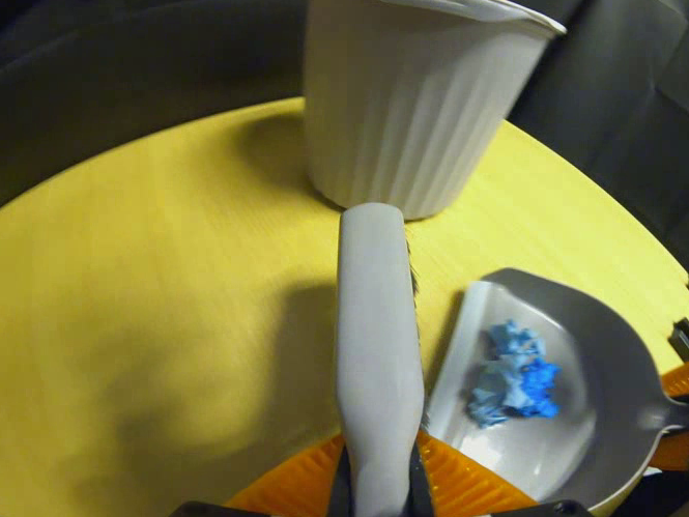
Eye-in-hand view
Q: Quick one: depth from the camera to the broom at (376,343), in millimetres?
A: It's roughly 128 mm from the lens.
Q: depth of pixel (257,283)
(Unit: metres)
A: I'd say 0.27 m.
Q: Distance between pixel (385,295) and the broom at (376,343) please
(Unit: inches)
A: Estimated: 1 in.
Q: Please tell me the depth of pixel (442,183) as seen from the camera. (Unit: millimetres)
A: Around 287 mm.
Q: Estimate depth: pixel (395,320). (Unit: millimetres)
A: Roughly 134 mm.
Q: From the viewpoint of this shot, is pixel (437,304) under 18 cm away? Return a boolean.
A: false
